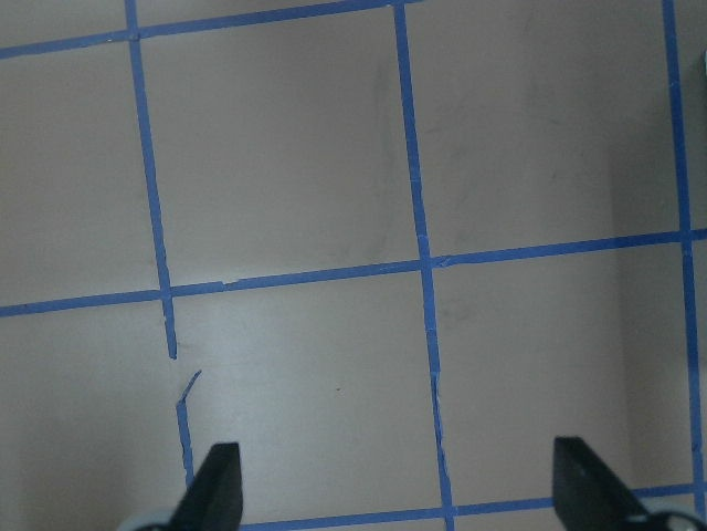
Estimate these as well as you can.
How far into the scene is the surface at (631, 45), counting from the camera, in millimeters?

456

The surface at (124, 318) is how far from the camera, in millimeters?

493

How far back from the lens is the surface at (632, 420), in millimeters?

482

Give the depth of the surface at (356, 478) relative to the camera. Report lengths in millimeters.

497

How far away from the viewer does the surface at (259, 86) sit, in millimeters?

471

